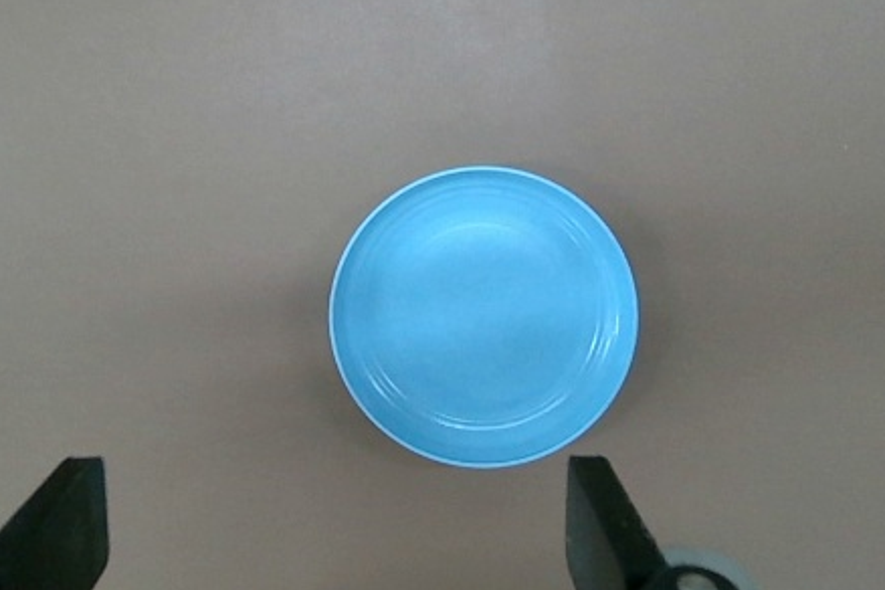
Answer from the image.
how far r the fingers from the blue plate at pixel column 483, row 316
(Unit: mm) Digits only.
365
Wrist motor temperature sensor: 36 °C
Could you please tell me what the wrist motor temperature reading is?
36 °C
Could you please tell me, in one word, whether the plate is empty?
Yes
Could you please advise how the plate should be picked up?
Gently, by its rim
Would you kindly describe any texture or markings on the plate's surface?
It is smooth and glossy, with faint circular rings near the edge.
